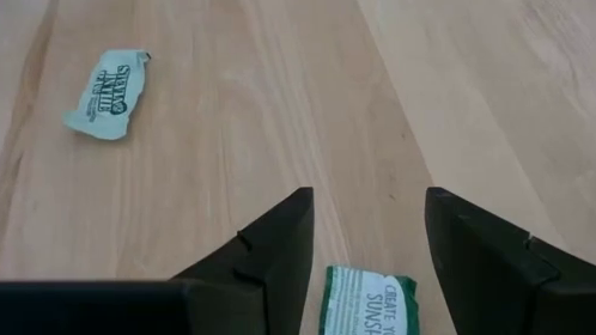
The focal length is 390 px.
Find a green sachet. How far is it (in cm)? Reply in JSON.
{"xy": [368, 308], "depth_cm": 14.7}
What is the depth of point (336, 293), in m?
0.150
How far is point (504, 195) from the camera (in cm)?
17.9
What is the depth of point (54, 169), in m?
0.178
